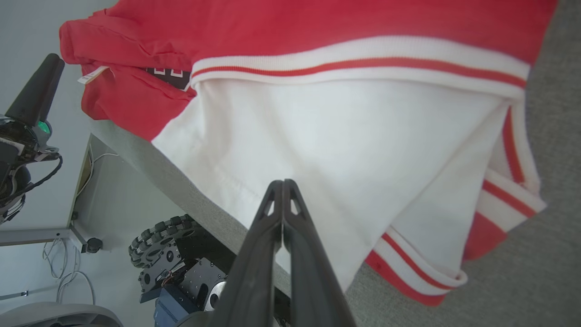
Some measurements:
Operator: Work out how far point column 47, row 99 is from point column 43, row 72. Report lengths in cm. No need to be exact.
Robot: 3
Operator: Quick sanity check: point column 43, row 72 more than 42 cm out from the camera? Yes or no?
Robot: No
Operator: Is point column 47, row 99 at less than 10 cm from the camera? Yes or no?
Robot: No
